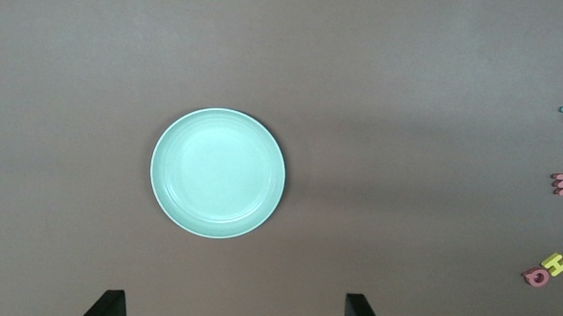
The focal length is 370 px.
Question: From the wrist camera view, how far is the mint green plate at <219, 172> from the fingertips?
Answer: 41.4 cm

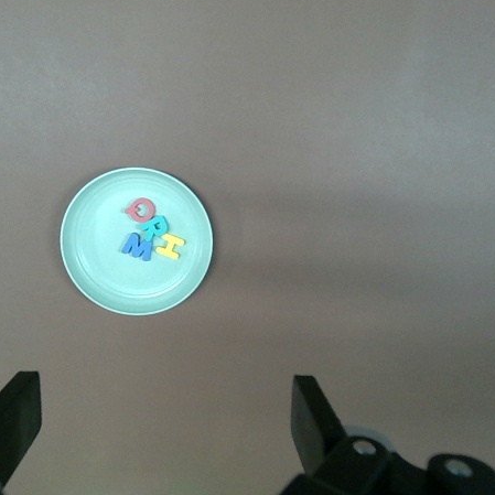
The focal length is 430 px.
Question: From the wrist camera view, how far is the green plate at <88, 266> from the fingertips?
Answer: 43.6 cm

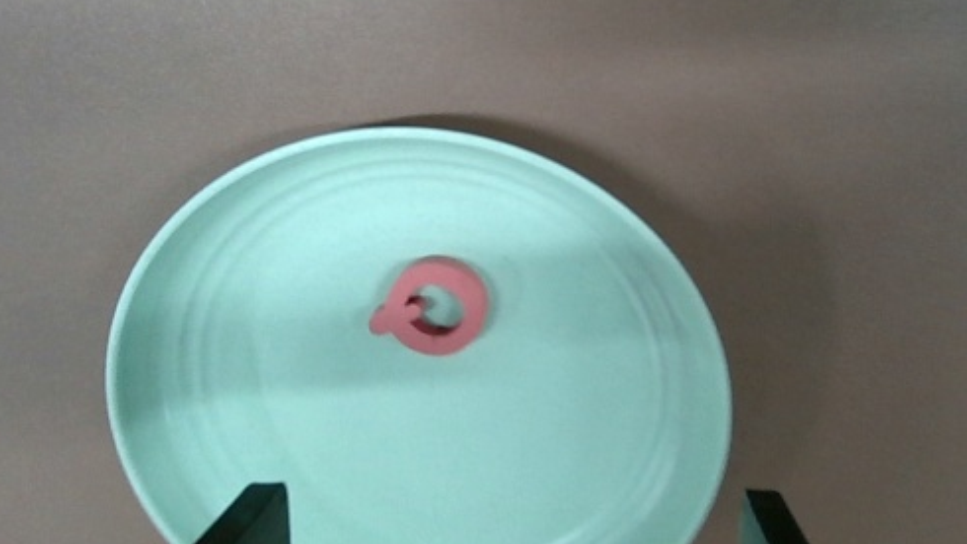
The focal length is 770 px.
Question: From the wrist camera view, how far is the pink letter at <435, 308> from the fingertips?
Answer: 10.3 cm

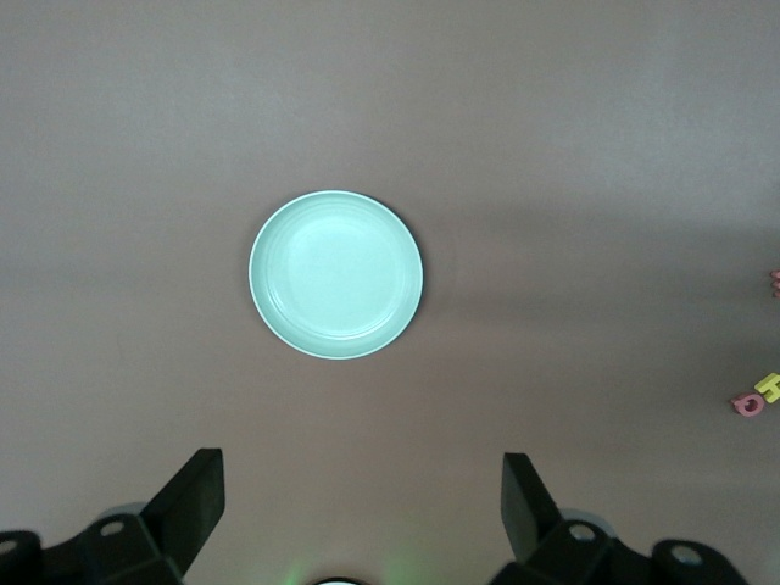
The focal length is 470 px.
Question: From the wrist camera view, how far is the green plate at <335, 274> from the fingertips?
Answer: 41.1 cm

